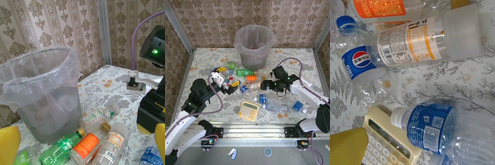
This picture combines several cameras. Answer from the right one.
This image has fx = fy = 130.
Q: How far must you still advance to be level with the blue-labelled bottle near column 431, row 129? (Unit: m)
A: 0.047 m from the fingertips.
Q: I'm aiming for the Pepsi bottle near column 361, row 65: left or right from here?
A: Pretty sure it's left.
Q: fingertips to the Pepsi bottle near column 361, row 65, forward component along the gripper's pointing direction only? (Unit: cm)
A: About 12.3 cm.
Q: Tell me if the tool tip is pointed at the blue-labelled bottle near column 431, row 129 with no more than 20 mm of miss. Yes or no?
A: no
